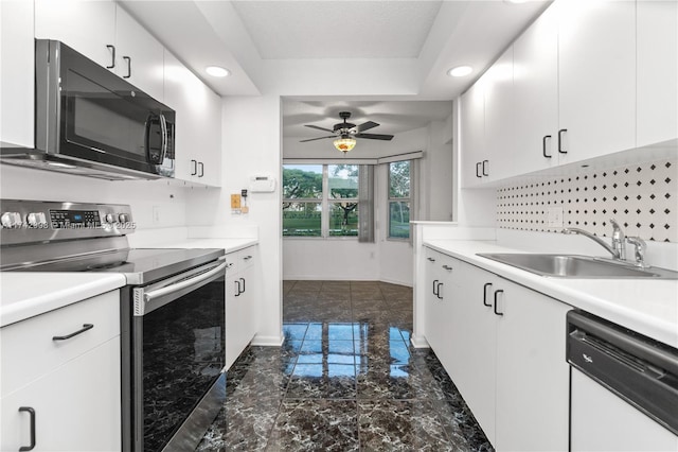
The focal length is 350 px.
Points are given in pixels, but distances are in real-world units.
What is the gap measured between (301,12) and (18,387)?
94.5 inches

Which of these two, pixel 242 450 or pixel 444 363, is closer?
pixel 242 450

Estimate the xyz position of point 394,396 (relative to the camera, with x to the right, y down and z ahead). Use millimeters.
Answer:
(348, 1063, 2158)

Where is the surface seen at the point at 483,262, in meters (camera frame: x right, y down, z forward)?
(0.69, 0.18, 1.66)

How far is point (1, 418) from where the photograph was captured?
750 mm

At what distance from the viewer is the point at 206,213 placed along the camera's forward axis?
304cm

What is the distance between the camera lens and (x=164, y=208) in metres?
2.69

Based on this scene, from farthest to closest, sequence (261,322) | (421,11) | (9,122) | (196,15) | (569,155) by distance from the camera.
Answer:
(261,322) → (421,11) → (196,15) → (569,155) → (9,122)

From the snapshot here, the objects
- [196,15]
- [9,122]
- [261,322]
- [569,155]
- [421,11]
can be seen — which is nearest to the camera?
[9,122]

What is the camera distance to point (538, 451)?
1.16 meters

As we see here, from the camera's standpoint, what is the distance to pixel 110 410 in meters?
1.13

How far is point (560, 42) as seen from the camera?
1557 mm

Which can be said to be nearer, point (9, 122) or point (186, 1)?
point (9, 122)

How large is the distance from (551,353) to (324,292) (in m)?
4.19

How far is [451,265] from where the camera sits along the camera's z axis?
219 cm

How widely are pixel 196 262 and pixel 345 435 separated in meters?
1.17

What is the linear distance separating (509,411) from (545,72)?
5.11 ft

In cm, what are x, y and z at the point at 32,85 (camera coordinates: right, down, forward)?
(-106, -48, 119)

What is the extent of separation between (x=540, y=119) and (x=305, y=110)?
3.28 meters

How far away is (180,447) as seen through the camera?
4.91ft

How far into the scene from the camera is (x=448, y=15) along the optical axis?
80.5 inches

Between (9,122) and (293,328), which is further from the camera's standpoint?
(293,328)

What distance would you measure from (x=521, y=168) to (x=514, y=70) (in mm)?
578
